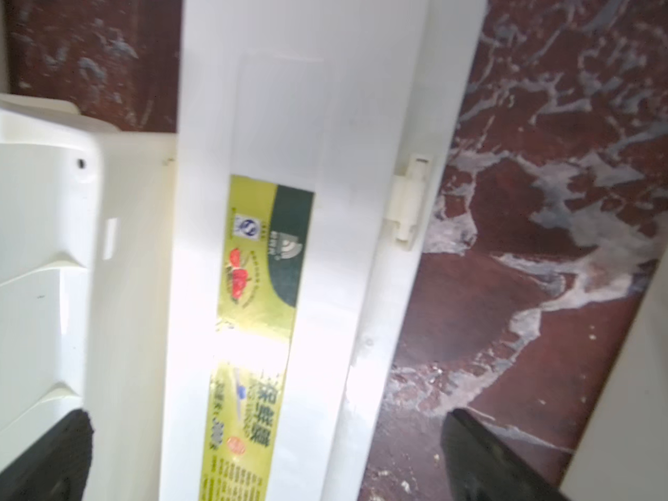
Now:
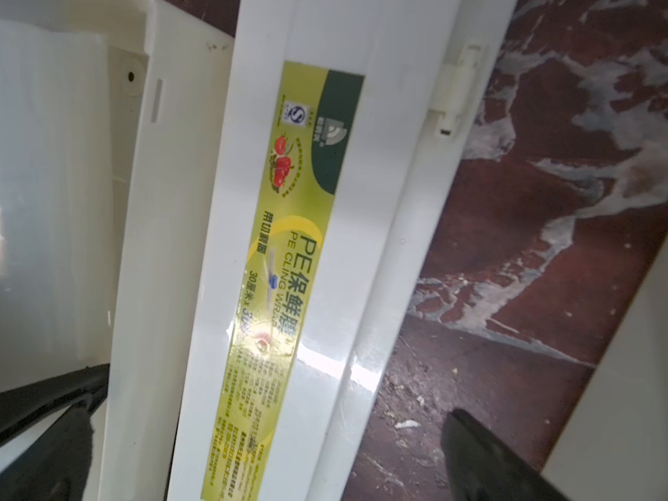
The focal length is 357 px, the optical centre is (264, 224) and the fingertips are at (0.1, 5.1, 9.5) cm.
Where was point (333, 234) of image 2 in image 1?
[298, 344]
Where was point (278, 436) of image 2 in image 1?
out of view
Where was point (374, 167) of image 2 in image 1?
[333, 278]
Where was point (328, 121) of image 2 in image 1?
[282, 235]
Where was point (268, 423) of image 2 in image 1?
out of view
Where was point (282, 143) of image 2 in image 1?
[237, 255]
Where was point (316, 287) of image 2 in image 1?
[286, 397]
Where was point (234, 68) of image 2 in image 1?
[179, 180]
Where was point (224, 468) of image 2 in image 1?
out of view
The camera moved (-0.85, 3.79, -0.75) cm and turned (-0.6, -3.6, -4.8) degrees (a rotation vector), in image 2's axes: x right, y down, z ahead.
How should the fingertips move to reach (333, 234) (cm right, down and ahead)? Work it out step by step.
Match in image 1: (298, 344)
Lens distortion: small
Corrected for the turn = (298, 344) rotated by (0.6, 3.6, 4.8) degrees = (311, 344)
Shift in y = 344 - 234 = 110 px
Pixels from centre = 344 - 224 = 120 px
Depth = (focal length * move down - pixels from centre * move ahead) / shift = (357 * 3.79 - 120 * (-0.75)) / 110 = (1353.03 - (-90)) / 110 = 1443.03 / 110 = 13.1 cm
Right of the camera = (x - centre x) * depth / focal length = (333 - 264) * 13.1 / 357 = 2.5 cm
Down from the camera = (y - centre y) * depth / focal length = (234 - 224) * 13.1 / 357 = 0.4 cm
From the fingertips = (right, down, depth) - fingertips = (2.5, 0.4, 13.1) - (0.1, 5.1, 9.5) = (2.4, -4.7, 3.6) cm
Between the fingers? no
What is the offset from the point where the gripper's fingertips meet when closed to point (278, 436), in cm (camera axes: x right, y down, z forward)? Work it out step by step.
Match in image 1: out of view, so can't triangulate
Depth: about 16.6 cm
Right of the camera: about 0.6 cm
Down from the camera: about 9.2 cm
From the fingertips = (right, down, depth) - fingertips = (0.6, 9.2, 16.6) - (0.1, 5.1, 9.5) = (0.5, 4.1, 7.1) cm
Between the fingers? no
